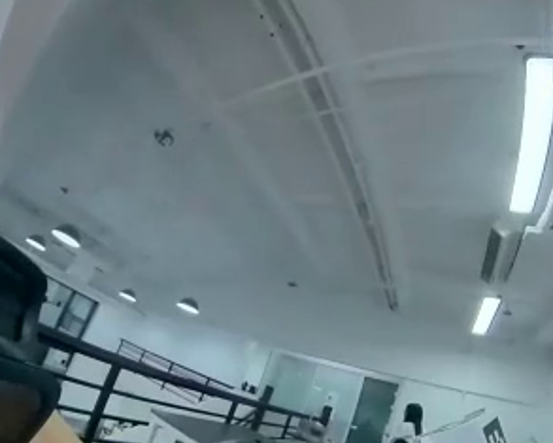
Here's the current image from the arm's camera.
the surface at column 448, row 166 ↔ the surface at column 469, row 202 distance	50 centimetres
closer one (the surface at column 448, row 166, the surface at column 384, row 225)	The surface at column 448, row 166
the surface at column 402, row 166 camera distance	275 centimetres
